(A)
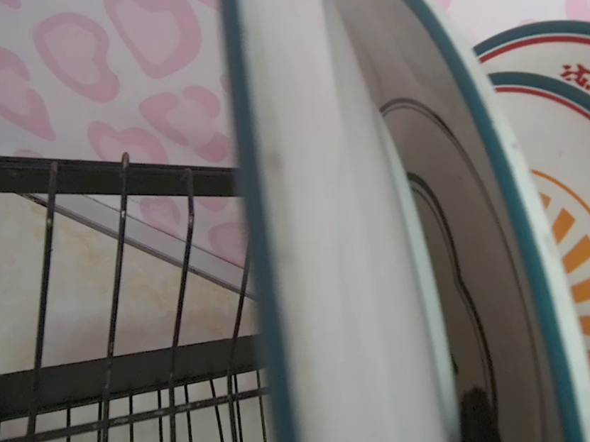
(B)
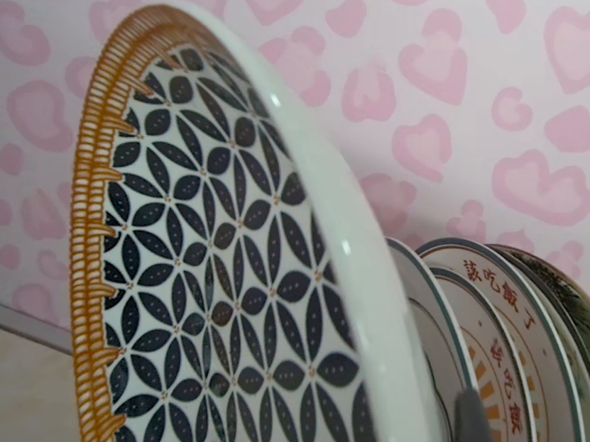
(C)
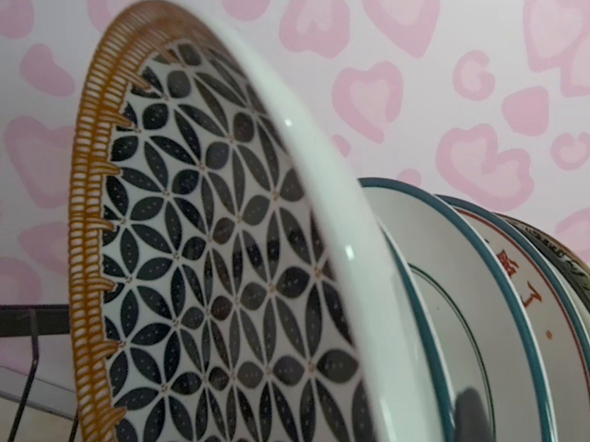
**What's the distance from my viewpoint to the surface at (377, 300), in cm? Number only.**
7.0

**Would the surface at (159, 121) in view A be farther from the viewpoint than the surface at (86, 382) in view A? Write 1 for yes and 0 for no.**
1

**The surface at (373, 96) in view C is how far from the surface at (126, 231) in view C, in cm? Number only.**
23.3

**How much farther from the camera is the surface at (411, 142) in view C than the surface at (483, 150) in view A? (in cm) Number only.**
32.7

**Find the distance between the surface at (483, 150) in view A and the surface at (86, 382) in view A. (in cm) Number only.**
34.5

